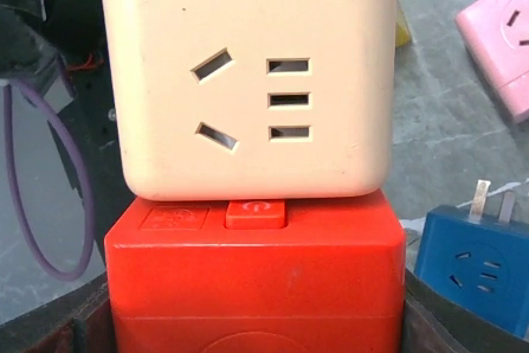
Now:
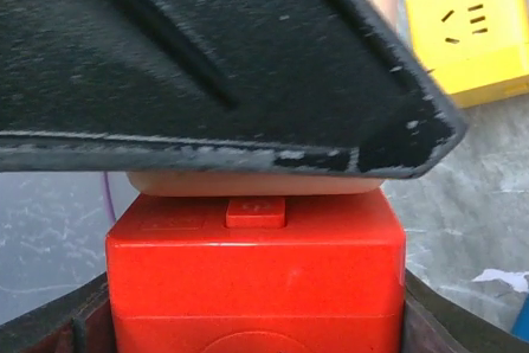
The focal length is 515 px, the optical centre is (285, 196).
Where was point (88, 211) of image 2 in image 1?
[7, 247]
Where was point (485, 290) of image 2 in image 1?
hidden
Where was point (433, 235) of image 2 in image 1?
hidden
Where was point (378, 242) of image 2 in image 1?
moved
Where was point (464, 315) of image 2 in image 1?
on the gripper
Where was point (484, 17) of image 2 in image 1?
out of view
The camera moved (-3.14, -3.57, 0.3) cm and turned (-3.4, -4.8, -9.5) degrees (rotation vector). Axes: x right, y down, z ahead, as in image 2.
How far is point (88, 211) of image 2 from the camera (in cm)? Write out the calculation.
In image 1: (7, 247)
Lens distortion: small
Corrected for the turn = (7, 247) rotated by (3.4, 4.8, 9.5) degrees = (59, 174)
Disparity in y = 174 - 211 = -37 px
Pixels from centre = 174 - 196 = -22 px
Depth = (focal length × move down - pixels from centre × move ahead) / disparity = (515 × (-3.57) - (-22) × 0.3) / (-37) = (-1838.55 - (-6.6)) / (-37) = -1831.95 / (-37) = 49.5 cm
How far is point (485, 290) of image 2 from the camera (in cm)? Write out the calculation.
In image 1: hidden, so can't triangulate
Estimated depth ≈ 32.3 cm
